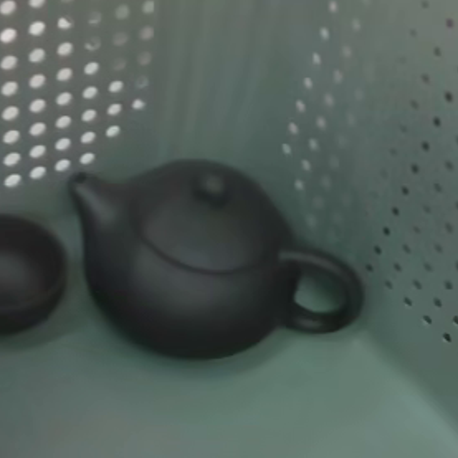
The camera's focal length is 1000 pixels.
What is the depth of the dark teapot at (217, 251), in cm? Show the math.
Physical span ≈ 7.4 cm
Edges: (207, 162), (230, 354)
Apparent span = √((230 - 207)² + (354 - 162)²) = 193 px
Distance from the camera = focal length · physical span / apparent span = 1000 · 7.4 / 193 = 38.3 cm
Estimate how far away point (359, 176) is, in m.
0.367
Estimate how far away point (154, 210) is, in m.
0.362
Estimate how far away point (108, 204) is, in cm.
36.5
